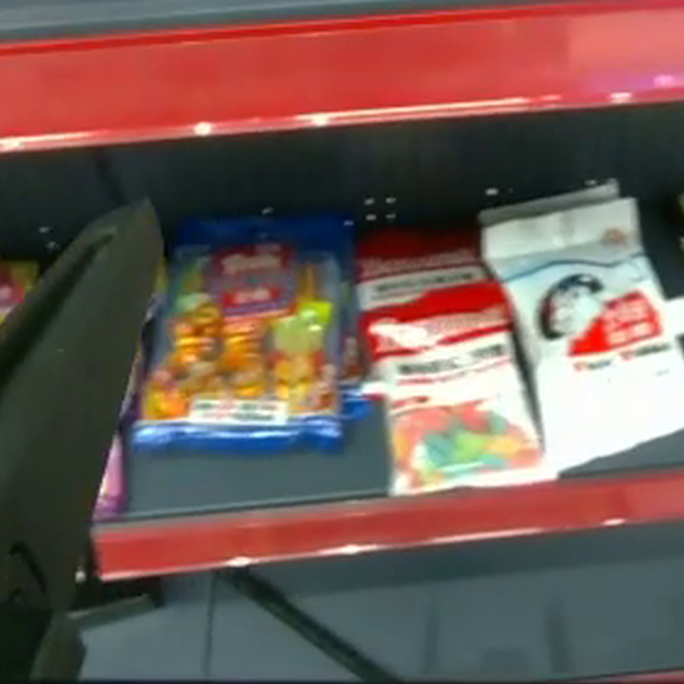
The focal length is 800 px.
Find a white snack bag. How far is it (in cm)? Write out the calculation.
Location: (570, 265)
Edge pixels: (559, 214), (632, 445)
Size in pixels = sqrt((632 - 559)^2 + (445 - 214)^2) = 242 px
Physical size ≈ 20.5 cm
Distance = focal length * physical size / size in pixels = 800 * 20.5 / 242 = 67.8 cm
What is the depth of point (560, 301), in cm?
66.0
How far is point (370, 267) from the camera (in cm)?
73.9
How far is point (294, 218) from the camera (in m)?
0.746
